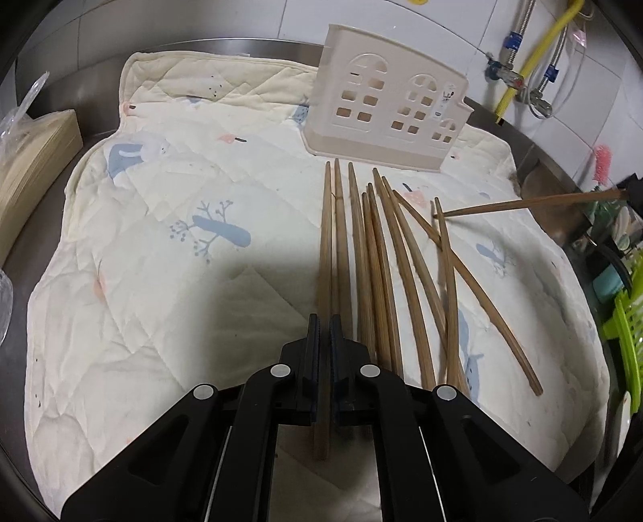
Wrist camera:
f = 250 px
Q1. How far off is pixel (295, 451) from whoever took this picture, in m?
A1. 0.089 metres.

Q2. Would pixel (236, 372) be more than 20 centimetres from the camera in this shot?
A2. No.

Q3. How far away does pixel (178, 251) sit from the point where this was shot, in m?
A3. Roughly 0.138 metres from the viewpoint.

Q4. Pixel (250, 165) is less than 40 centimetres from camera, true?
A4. Yes.

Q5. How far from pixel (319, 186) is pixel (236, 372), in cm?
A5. roughly 16.2 centimetres

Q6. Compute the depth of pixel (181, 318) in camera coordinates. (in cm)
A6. Estimated at 11.5 centimetres.

